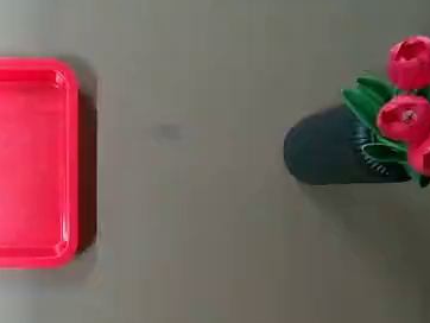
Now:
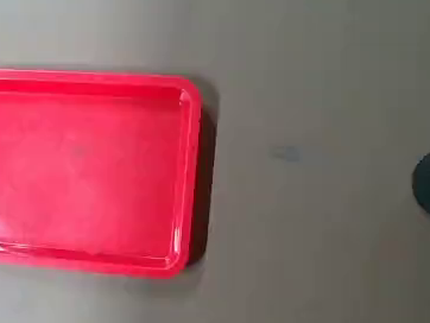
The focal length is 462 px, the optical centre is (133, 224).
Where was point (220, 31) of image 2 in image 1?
[92, 12]
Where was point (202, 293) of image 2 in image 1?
[96, 278]
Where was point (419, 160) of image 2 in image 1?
[287, 132]
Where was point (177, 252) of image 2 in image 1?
[66, 239]
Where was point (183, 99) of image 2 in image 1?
[59, 82]
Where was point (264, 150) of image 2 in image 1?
[145, 130]
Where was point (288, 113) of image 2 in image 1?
[164, 93]
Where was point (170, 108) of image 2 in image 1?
[47, 93]
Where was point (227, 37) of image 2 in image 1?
[99, 18]
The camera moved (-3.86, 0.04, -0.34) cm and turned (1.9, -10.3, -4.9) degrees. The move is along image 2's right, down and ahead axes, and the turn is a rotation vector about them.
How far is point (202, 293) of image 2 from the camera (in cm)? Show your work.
Match in image 1: (96, 278)
Lens distortion: small
Without the rotation = (96, 278) rotated by (-1.9, 10.3, 4.9) degrees = (174, 294)
Shift in x = 174 - 202 = -28 px
Pixels from centre = 174 - 133 = 41 px
Depth = (focal length * move right - pixels from centre * move ahead) / shift = (462 * (-3.86) - 41 * (-0.34)) / (-28) = (-1783.32 - (-13.94)) / (-28) = -1769.38 / (-28) = 63.2 cm
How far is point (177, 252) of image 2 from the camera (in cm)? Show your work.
Match in image 1: (66, 239)
Lens distortion: small
Without the rotation = (66, 239) rotated by (-1.9, 10.3, 4.9) degrees = (148, 252)
Shift in x = 148 - 177 = -29 px
Pixels from centre = 148 - 133 = 15 px
Depth = (focal length * move right - pixels from centre * move ahead) / shift = (462 * (-3.86) - 15 * (-0.34)) / (-29) = (-1783.32 - (-5.1)) / (-29) = -1778.22 / (-29) = 61.3 cm
